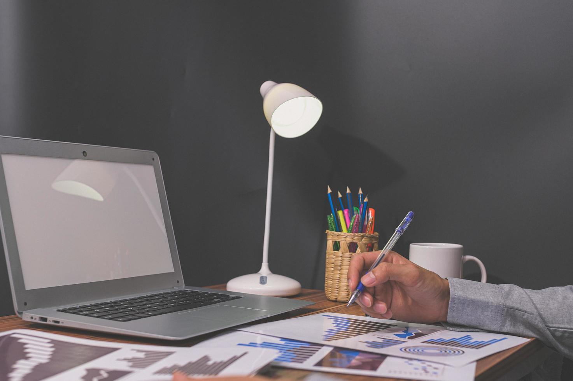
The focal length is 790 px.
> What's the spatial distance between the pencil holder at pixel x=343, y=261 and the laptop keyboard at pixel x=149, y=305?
About 0.299 metres, straight-line.
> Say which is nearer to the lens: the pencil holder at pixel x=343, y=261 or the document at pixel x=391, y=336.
The document is in front.
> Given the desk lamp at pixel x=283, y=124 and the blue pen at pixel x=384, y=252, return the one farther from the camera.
Farther: the desk lamp
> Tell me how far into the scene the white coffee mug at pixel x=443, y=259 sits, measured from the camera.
The depth is 1.028 metres.
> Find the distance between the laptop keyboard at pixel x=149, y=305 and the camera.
0.922 metres.
